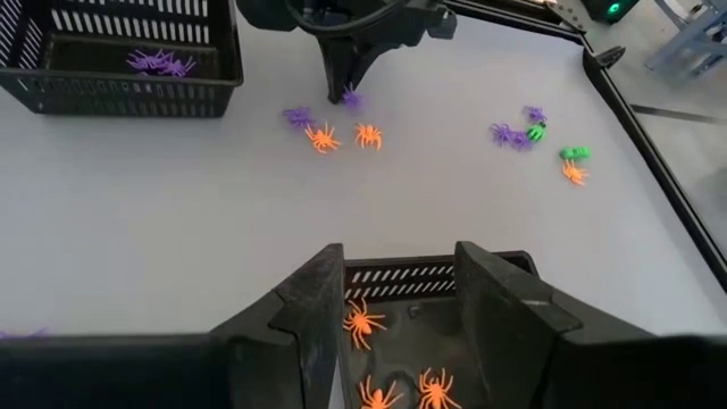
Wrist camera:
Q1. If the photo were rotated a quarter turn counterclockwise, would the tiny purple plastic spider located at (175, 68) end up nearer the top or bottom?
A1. bottom

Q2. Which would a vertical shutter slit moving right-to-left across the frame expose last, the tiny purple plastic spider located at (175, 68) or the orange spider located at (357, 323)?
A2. the tiny purple plastic spider

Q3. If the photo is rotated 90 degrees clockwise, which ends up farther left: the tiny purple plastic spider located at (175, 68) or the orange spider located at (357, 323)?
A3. the orange spider

